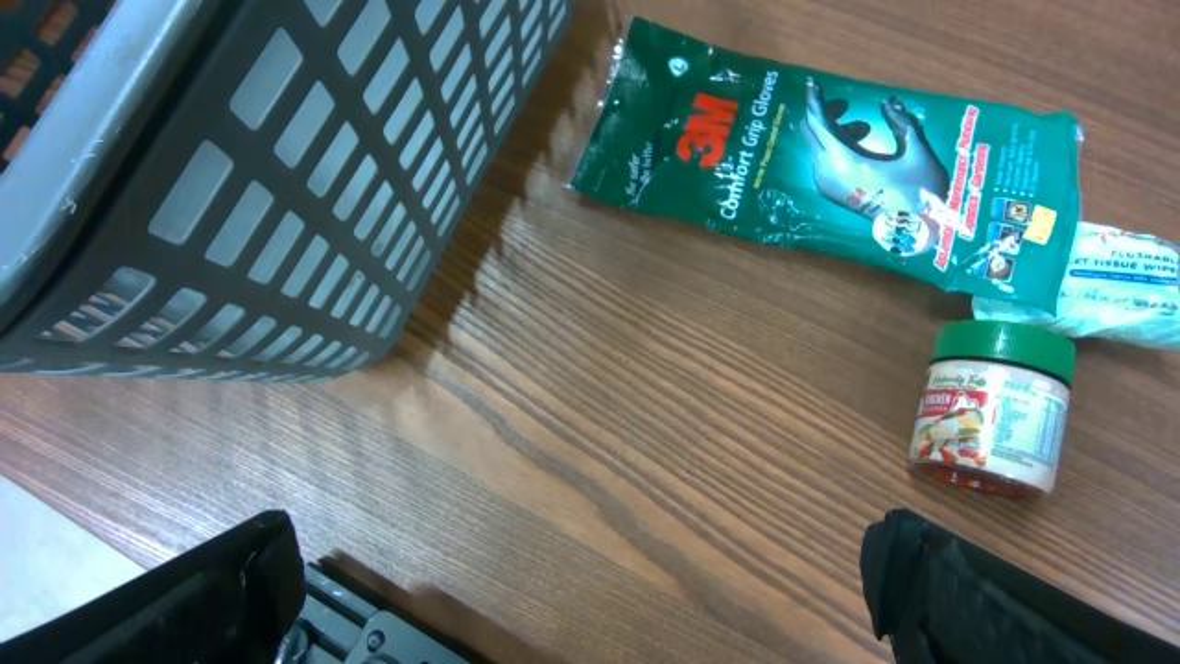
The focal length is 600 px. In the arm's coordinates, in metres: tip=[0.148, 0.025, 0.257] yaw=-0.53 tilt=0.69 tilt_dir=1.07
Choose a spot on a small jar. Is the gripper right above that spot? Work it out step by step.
Small jar: pixel (989, 430)
Where the gripper would land: (599, 495)
Gap right in the image ≈ 0.201 m
Gap up in the image ≈ 0.035 m
Image right, in the arm's axes = (cos(yaw), sin(yaw)) = (cos(-0.53), sin(-0.53)) = (0.863, -0.506)
Image up, in the arm's axes = (-sin(yaw), cos(yaw)) = (0.506, 0.863)
Move = gap right × image right + gap up × image up = 0.201 × (0.863, -0.506) + 0.035 × (0.506, 0.863) = (0.191, -0.072) m
Target = tip + move = (0.148, 0.025) + (0.191, -0.072) = (0.339, -0.047) m
Length of the move = √(0.191² + (-0.072)²) = 0.204 m
Lined up (within 0.02 m)? 0.204 ≥ 0.02, so no
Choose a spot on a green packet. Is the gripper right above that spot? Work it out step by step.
Green packet: pixel (908, 181)
Where the gripper would land: (599, 495)
Gap right in the image ≈ 0.190 m
Gap up in the image ≈ 0.189 m
Image right, in the arm's axes = (cos(yaw), sin(yaw)) = (cos(-0.53), sin(-0.53)) = (0.863, -0.506)
Image up, in the arm's axes = (-sin(yaw), cos(yaw)) = (0.506, 0.863)
Move = gap right × image right + gap up × image up = 0.190 × (0.863, -0.506) + 0.189 × (0.506, 0.863) = (0.260, 0.067) m
Target = tip + move = (0.148, 0.025) + (0.260, 0.067) = (0.408, 0.092) m
Length of the move = √(0.260² + 0.067²) = 0.268 m
Lined up (within 0.02 m)? 0.268 ≥ 0.02, so no
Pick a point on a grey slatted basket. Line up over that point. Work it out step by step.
Grey slatted basket: pixel (240, 273)
Where the gripper would land: (599, 495)
Gap right in the image ≈ -0.113 m
Gap up in the image ≈ 0.072 m
Image right, in the arm's axes = (cos(yaw), sin(yaw)) = (cos(-0.53), sin(-0.53)) = (0.863, -0.506)
Image up, in the arm's axes = (-sin(yaw), cos(yaw)) = (0.506, 0.863)
Move = gap right × image right + gap up × image up = -0.113 × (0.863, -0.506) + 0.072 × (0.506, 0.863) = (-0.061, 0.119) m
Target = tip + move = (0.148, 0.025) + (-0.061, 0.119) = (0.087, 0.144) m
Length of the move = √((-0.061)² + 0.119²) = 0.134 m
Already lined up (within 0.02 m)? 0.134 ≥ 0.02, so no
